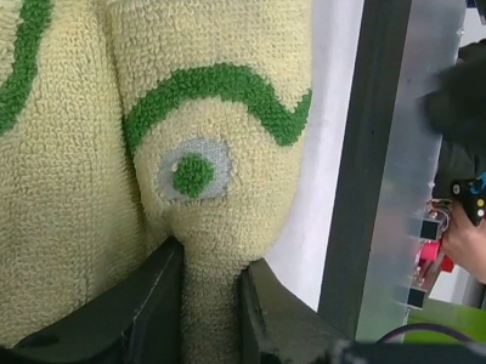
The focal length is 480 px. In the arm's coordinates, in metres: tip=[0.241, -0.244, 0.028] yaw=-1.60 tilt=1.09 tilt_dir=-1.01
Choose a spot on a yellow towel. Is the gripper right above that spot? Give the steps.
Yellow towel: at (54, 111)
Spot straight below the gripper: (170, 241)
Gap right in the image ≈ -0.042 m
Gap up in the image ≈ 0.051 m
Image right, in the arm's axes = (cos(yaw), sin(yaw)) = (cos(-1.60), sin(-1.60)) = (-0.029, -1.000)
Image up, in the arm's axes = (-sin(yaw), cos(yaw)) = (1.000, -0.029)
Move = gap right × image right + gap up × image up = -0.042 × (-0.029, -1.000) + 0.051 × (1.000, -0.029) = (0.052, 0.041) m
Target = tip + move = (0.241, -0.244) + (0.052, 0.041) = (0.293, -0.203) m
Distance to move = √(0.052² + 0.041²) = 0.066 m
Lined up (within 0.02 m)? 0.066 ≥ 0.02, so no
